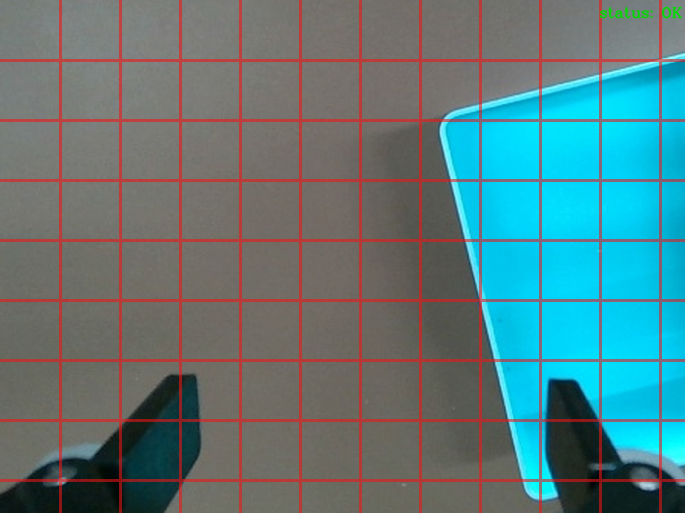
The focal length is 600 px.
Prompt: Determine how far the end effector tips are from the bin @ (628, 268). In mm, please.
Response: 430 mm

